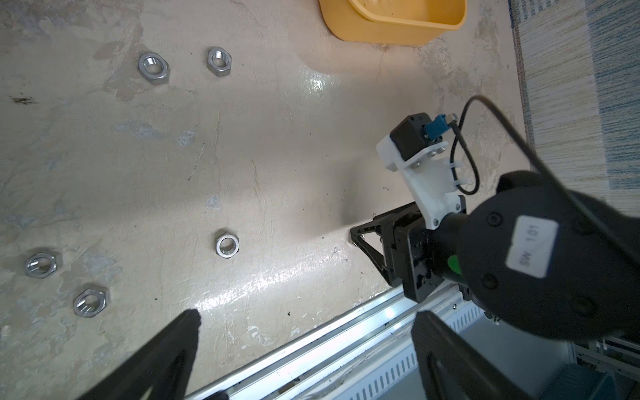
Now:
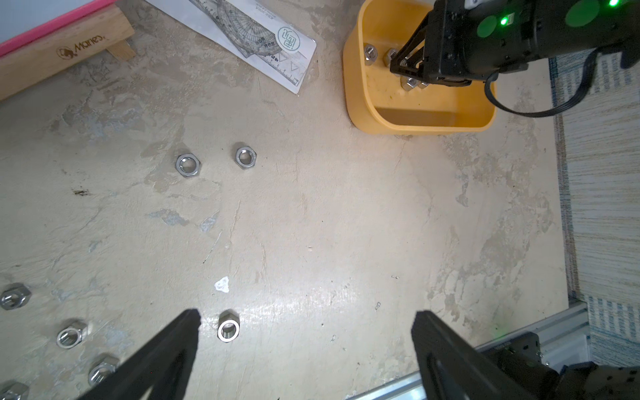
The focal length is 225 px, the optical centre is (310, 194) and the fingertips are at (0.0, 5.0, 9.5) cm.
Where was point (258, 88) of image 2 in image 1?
out of view
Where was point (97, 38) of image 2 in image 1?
out of view
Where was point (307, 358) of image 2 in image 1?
[312, 271]
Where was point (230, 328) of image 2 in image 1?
[229, 245]
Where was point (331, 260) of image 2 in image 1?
[324, 173]
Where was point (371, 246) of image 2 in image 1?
[361, 159]
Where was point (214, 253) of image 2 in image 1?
[199, 169]
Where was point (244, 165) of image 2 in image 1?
[219, 72]
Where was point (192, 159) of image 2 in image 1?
[159, 60]
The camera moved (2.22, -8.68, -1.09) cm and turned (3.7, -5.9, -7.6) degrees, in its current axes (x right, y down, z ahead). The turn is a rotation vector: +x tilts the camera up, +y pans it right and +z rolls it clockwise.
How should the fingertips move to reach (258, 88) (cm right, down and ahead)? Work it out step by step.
Same point in image 1: out of view, so can't triangulate
Depth ~ 28.3 cm
Right of the camera ~ -6.6 cm
Down from the camera ~ -12.5 cm
From the fingertips = (right, down, depth) - fingertips = (-6.6, -12.5, 28.3) - (0.0, 5.0, 9.5) = (-6.6, -17.5, 18.8) cm
Between the fingers? no
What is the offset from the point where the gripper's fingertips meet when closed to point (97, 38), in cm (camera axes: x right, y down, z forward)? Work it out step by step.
Same point in image 1: out of view, so can't triangulate
Depth ~ 18.8 cm
Right of the camera ~ -18.0 cm
Down from the camera ~ -12.3 cm
From the fingertips = (right, down, depth) - fingertips = (-18.0, -12.3, 18.8) - (0.0, 5.0, 9.5) = (-18.0, -17.3, 9.3) cm
Between the fingers? no
